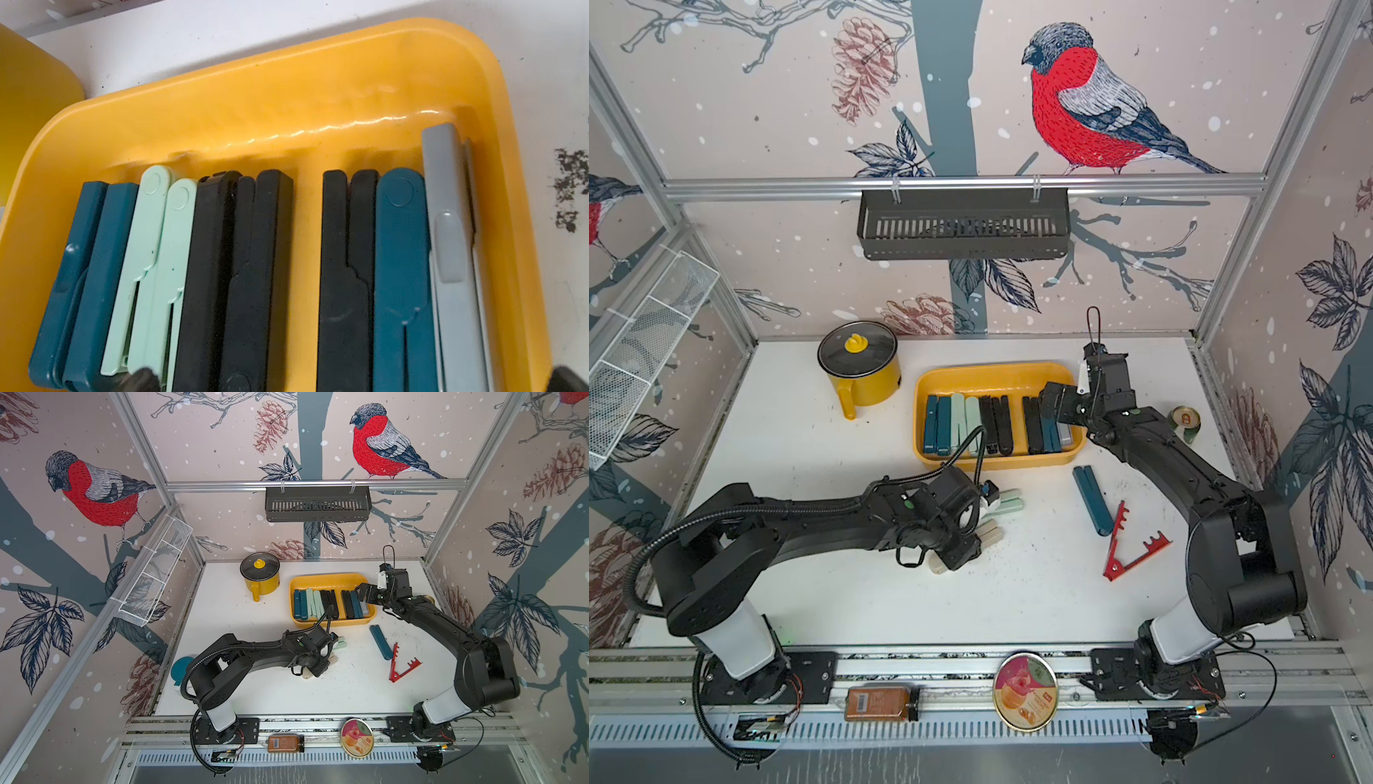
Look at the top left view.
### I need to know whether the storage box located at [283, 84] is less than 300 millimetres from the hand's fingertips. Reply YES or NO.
YES

